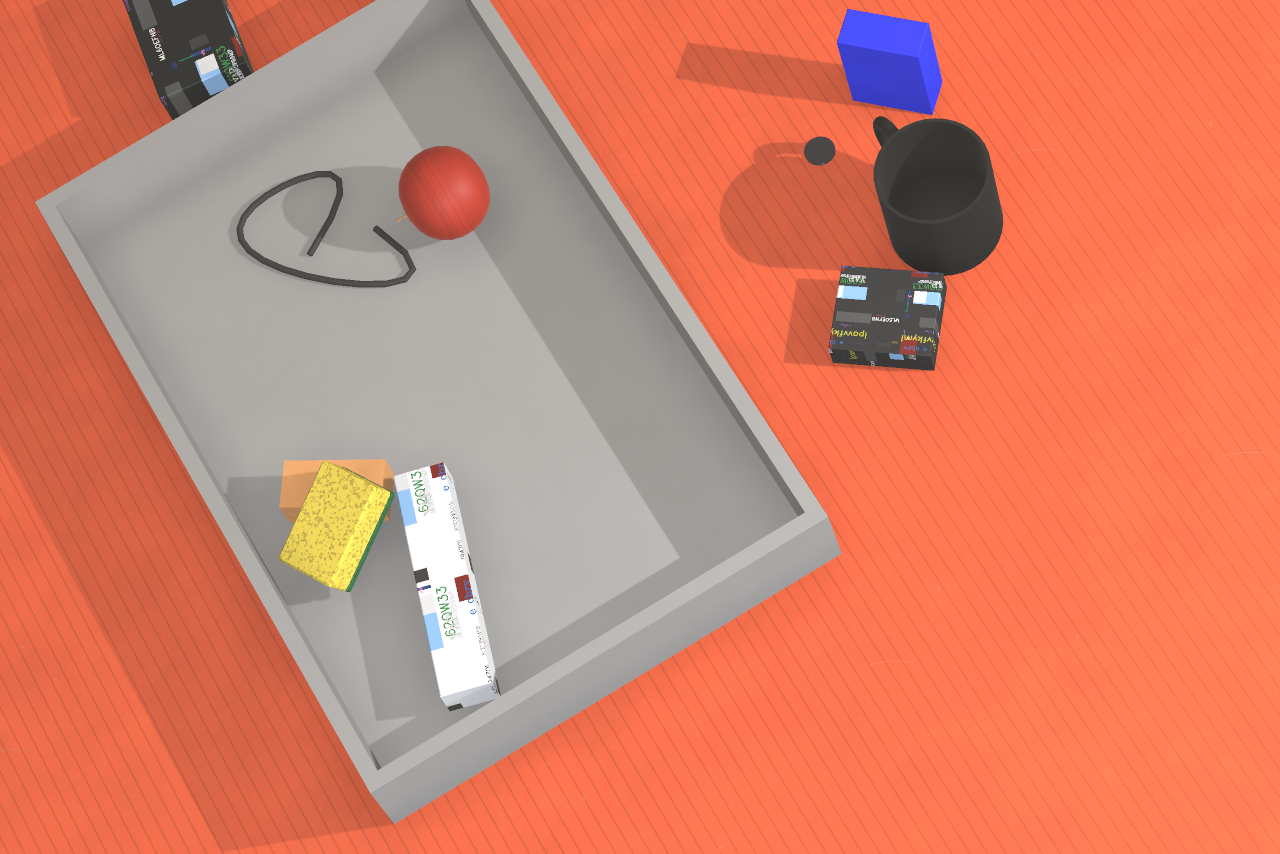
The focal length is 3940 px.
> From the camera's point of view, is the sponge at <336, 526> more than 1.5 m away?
yep
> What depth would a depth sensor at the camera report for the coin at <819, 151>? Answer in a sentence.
The estimated depth of the coin at <819, 151> from the camera is 3.17 m.
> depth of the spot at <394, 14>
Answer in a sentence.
The spot at <394, 14> appears at a camera distance of 3.22 m.
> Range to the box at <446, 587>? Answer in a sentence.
In camera coordinates, the box at <446, 587> has a depth of 3.04 m.
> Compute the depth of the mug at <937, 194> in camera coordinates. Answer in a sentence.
The distance between the camera and the mug at <937, 194> comes out to 3.13 m.
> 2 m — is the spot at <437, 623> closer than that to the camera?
nope
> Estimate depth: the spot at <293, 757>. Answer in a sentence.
Seen from the camera, the spot at <293, 757> lies at a depth of 3.04 m.
